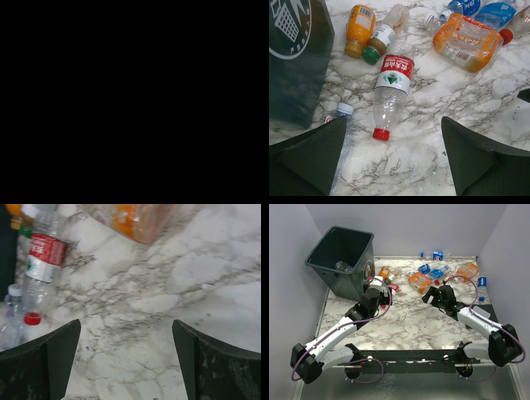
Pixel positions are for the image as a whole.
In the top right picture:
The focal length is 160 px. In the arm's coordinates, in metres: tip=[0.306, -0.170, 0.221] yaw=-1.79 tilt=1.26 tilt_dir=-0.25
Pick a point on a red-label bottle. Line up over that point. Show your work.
Red-label bottle: at (391, 81)
Going straight down, the gripper lands at: (389, 145)
Error right in the picture ≈ 0.000 m
Error up in the picture ≈ 0.118 m
Picture right, in the arm's axes = (cos(yaw), sin(yaw)) = (cos(-1.79), sin(-1.79)) = (-0.217, -0.976)
Picture up, in the arm's axes = (-sin(yaw), cos(yaw)) = (0.976, -0.217)
Move = error right × picture right + error up × picture up = 0.000 × (-0.217, -0.976) + 0.118 × (0.976, -0.217) = (0.115, -0.026) m
Target = tip + move = (0.306, -0.170) + (0.115, -0.026) = (0.421, -0.196) m
Distance to move = √(0.115² + (-0.026)²) = 0.118 m
Lined up already (within 0.02 m)? 0.118 ≥ 0.02, so no
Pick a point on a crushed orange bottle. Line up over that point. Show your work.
Crushed orange bottle: at (469, 41)
Going straight down, the gripper lands at: (389, 145)
Error right in the picture ≈ 0.186 m
Error up in the picture ≈ 0.240 m
Picture right, in the arm's axes = (cos(yaw), sin(yaw)) = (cos(-1.79), sin(-1.79)) = (-0.217, -0.976)
Picture up, in the arm's axes = (-sin(yaw), cos(yaw)) = (0.976, -0.217)
Move = error right × picture right + error up × picture up = 0.186 × (-0.217, -0.976) + 0.240 × (0.976, -0.217) = (0.194, -0.234) m
Target = tip + move = (0.306, -0.170) + (0.194, -0.234) = (0.500, -0.404) m
Distance to move = √(0.194² + (-0.234)²) = 0.304 m
Lined up already (within 0.02 m)? 0.304 ≥ 0.02, so no
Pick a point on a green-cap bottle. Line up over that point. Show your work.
Green-cap bottle: at (385, 34)
Going straight down, the gripper lands at: (389, 145)
Error right in the picture ≈ -0.017 m
Error up in the picture ≈ 0.241 m
Picture right, in the arm's axes = (cos(yaw), sin(yaw)) = (cos(-1.79), sin(-1.79)) = (-0.217, -0.976)
Picture up, in the arm's axes = (-sin(yaw), cos(yaw)) = (0.976, -0.217)
Move = error right × picture right + error up × picture up = -0.017 × (-0.217, -0.976) + 0.241 × (0.976, -0.217) = (0.239, -0.036) m
Target = tip + move = (0.306, -0.170) + (0.239, -0.036) = (0.545, -0.206) m
Distance to move = √(0.239² + (-0.036)²) = 0.242 m
Lined up already (within 0.02 m)? 0.242 ≥ 0.02, so no
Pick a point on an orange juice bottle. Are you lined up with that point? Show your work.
Orange juice bottle: at (360, 28)
Going straight down, the gripper lands at: (389, 145)
Error right in the picture ≈ -0.073 m
Error up in the picture ≈ 0.251 m
Picture right, in the arm's axes = (cos(yaw), sin(yaw)) = (cos(-1.79), sin(-1.79)) = (-0.217, -0.976)
Picture up, in the arm's axes = (-sin(yaw), cos(yaw)) = (0.976, -0.217)
Move = error right × picture right + error up × picture up = -0.073 × (-0.217, -0.976) + 0.251 × (0.976, -0.217) = (0.261, 0.017) m
Target = tip + move = (0.306, -0.170) + (0.261, 0.017) = (0.567, -0.153) m
Distance to move = √(0.261² + 0.017²) = 0.262 m
Lined up (within 0.02 m)? 0.262 ≥ 0.02, so no
